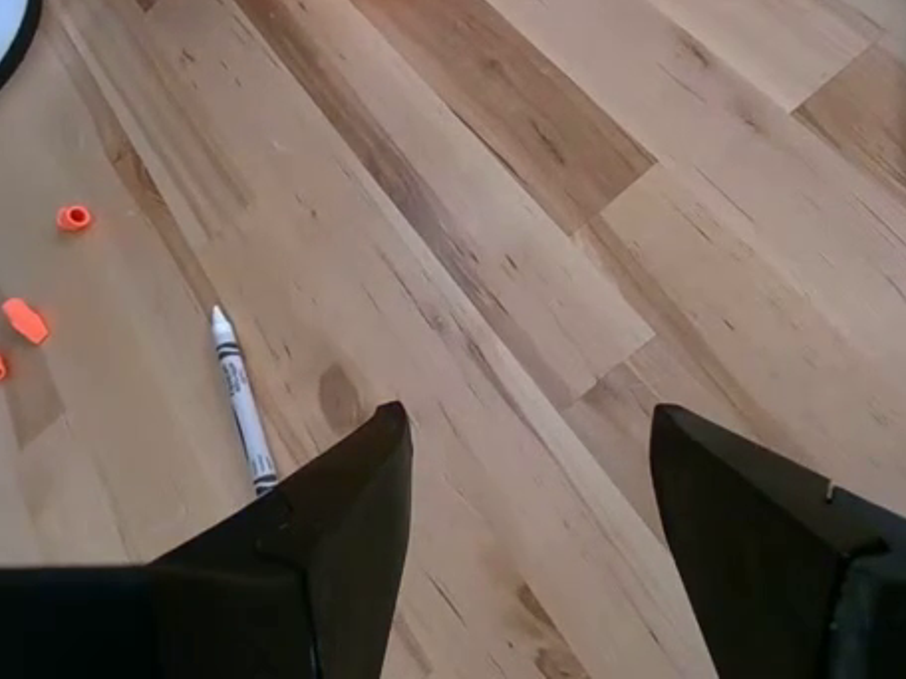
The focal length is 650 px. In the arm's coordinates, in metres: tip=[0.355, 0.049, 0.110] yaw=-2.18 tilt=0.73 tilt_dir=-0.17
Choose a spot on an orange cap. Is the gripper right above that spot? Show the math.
Orange cap: pixel (24, 320)
Where the gripper would land: (638, 470)
Gap right in the picture ≈ -0.290 m
Gap up in the picture ≈ 0.075 m
Picture right, in the arm's axes = (cos(yaw), sin(yaw)) = (cos(-2.18), sin(-2.18)) = (-0.572, -0.820)
Picture up, in the arm's axes = (-sin(yaw), cos(yaw)) = (0.820, -0.572)
Move = gap right * picture right + gap up * picture up = -0.290 * (-0.572, -0.820) + 0.075 * (0.820, -0.572) = (0.227, 0.195) m
New position = tip + move = (0.355, 0.049) + (0.227, 0.195) = (0.582, 0.244) m
Distance to move = sqrt(0.227^2 + 0.195^2) = 0.299 m
Lined up (within 0.02 m)? 0.299 >= 0.02, so no
